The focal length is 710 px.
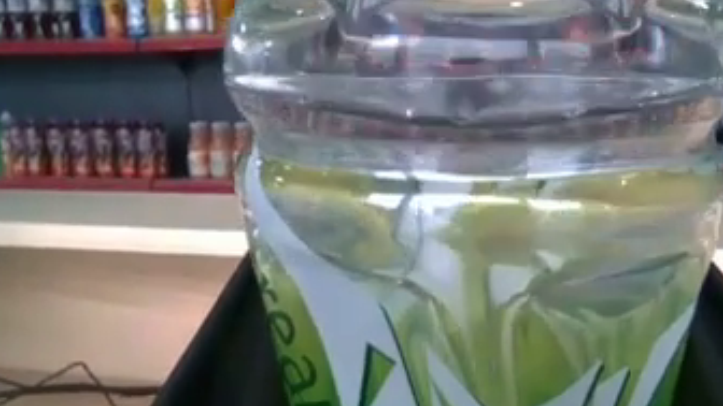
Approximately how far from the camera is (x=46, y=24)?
7.005 feet

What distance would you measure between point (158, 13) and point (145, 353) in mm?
1672

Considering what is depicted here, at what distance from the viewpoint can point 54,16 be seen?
2.135 metres

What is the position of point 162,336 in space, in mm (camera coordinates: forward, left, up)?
(623, 173, -119)

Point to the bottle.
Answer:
(476, 310)

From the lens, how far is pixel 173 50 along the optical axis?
2.279 metres

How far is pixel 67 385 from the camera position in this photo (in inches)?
24.92

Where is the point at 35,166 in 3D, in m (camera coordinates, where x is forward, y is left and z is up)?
(2.170, 0.955, 0.101)

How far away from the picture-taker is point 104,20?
2.136m

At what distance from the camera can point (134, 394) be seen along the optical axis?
2.009ft

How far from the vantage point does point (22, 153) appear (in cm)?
216.1

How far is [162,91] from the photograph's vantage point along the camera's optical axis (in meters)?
2.339
